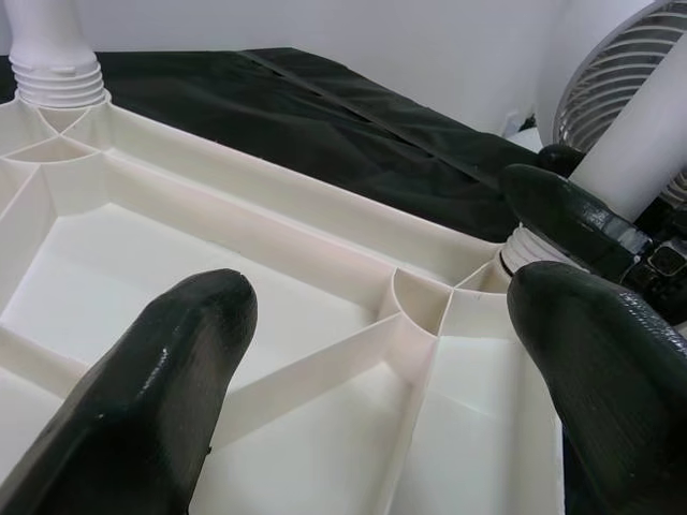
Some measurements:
### Is the spot at [185, 469] set back farther from the camera than the spot at [309, 376]? True or false?
false

### Distance between the spot at [351, 368] and the spot at [544, 234] please
Round it.
0.10 meters

### Tell me the distance from the camera to the spot at [316, 374]. Round it.
0.20 meters

### depth of the spot at [215, 376]
Round it.
0.08 meters

